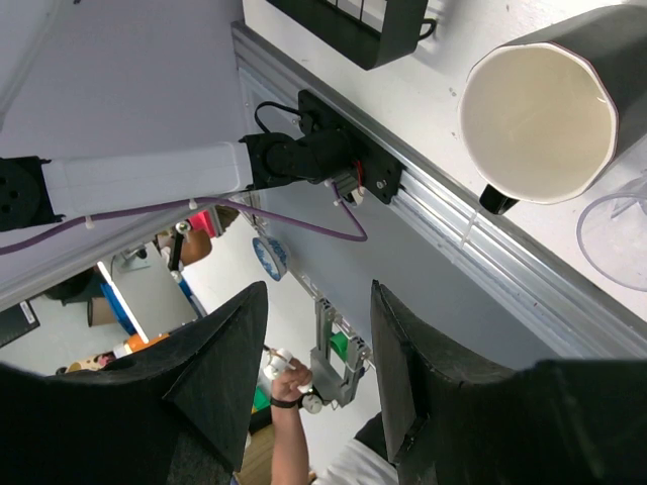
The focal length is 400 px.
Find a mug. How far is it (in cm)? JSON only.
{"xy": [553, 105], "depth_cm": 23.8}
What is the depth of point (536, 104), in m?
0.231
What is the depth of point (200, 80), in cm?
66.4
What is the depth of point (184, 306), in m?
1.023
